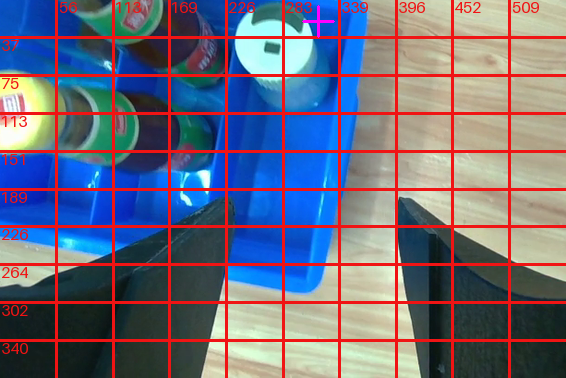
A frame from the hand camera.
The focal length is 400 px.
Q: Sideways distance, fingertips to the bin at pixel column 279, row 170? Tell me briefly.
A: 0.038 m to the left, roughly.
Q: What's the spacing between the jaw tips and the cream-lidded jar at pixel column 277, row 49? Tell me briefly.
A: It's 0.120 m.
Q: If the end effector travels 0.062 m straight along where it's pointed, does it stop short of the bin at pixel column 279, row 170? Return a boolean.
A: true
